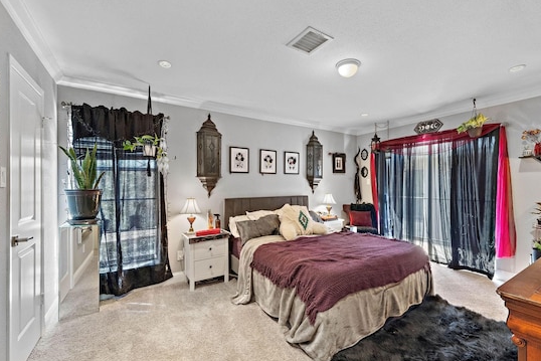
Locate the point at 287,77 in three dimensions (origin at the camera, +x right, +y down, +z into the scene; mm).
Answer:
(198, -1172, 2993)

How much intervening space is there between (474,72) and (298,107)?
2241mm

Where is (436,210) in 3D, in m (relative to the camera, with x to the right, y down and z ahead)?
(2.77, 0.50, 4.25)

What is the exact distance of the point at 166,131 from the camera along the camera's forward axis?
12.0ft

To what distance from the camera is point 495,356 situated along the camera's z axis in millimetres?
1977

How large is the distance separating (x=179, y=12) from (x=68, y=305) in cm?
297

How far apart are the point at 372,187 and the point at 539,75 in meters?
3.04

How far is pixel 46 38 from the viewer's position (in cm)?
229

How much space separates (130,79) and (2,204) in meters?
1.92

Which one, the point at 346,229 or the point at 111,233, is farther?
the point at 346,229

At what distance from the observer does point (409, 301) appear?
8.88ft

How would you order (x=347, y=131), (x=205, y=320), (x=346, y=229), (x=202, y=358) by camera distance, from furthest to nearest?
(x=347, y=131) → (x=346, y=229) → (x=205, y=320) → (x=202, y=358)

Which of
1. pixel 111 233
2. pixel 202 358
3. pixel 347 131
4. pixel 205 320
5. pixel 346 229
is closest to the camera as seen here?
pixel 202 358

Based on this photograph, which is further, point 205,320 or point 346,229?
point 346,229

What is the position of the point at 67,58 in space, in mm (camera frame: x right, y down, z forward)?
(-1943, -1177, 2642)

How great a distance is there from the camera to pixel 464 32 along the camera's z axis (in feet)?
6.53

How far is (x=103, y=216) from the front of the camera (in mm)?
3257

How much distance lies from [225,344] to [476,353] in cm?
202

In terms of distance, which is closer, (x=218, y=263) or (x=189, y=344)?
(x=189, y=344)

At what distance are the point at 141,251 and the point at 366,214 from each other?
3831 mm

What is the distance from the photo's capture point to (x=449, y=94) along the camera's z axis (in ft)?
11.2

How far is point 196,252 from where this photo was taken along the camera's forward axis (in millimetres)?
3454

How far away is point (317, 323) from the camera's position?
214cm
